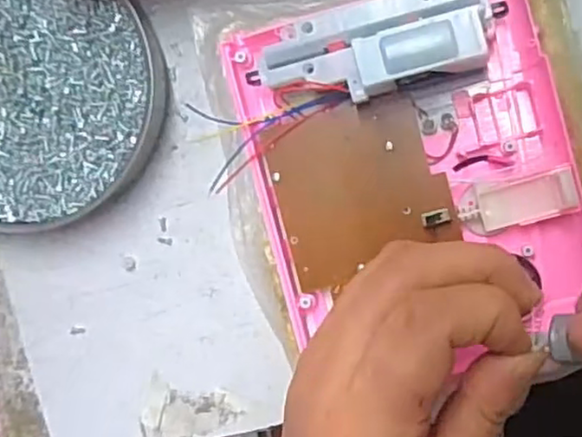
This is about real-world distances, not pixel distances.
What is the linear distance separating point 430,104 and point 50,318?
8.88 inches

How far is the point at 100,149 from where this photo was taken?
34.7cm

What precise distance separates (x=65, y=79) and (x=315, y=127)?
0.447 ft

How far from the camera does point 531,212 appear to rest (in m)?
0.262

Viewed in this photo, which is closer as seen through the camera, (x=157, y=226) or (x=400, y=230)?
(x=400, y=230)

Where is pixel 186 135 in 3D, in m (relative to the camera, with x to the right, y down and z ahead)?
(-0.049, -0.041, 0.345)

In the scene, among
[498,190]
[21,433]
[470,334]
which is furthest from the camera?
[21,433]

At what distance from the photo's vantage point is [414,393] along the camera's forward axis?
18.1 centimetres

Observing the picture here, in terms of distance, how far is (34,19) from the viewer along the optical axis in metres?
0.347

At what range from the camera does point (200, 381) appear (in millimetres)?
354

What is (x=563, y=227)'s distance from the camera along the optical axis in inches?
10.57

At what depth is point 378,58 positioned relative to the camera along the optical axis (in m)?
0.250

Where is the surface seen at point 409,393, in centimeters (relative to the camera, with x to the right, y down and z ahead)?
(3.3, 4.8, 18.0)

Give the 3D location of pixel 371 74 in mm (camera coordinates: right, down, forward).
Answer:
(32, -56, 254)

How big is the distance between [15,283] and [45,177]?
6.3 centimetres

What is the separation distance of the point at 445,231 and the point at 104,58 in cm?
18.7

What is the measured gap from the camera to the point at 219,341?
35.2cm

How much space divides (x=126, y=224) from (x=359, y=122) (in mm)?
140

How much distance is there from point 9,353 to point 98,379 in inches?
1.92

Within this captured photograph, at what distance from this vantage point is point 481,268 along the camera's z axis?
19.8cm

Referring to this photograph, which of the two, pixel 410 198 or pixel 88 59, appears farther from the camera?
pixel 88 59

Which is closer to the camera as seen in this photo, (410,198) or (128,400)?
(410,198)

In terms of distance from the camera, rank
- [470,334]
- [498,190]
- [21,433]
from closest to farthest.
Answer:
[470,334]
[498,190]
[21,433]
